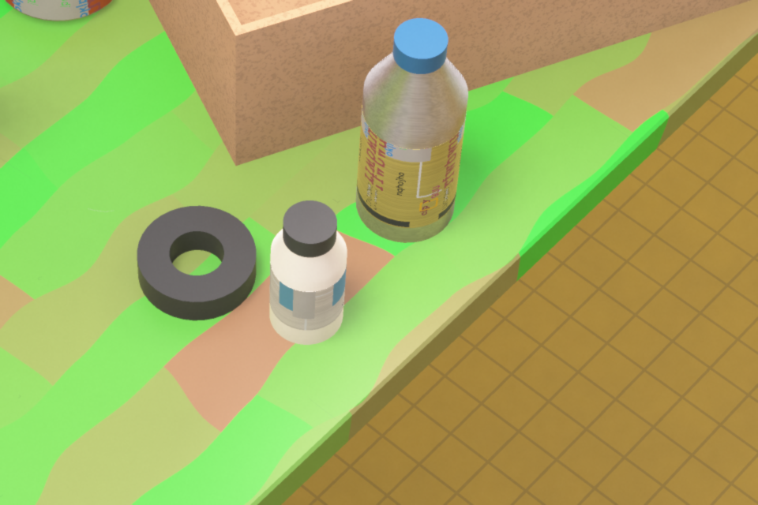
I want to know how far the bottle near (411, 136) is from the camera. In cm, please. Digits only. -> 130
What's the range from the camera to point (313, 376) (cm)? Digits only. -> 132
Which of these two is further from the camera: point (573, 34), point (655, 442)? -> point (655, 442)
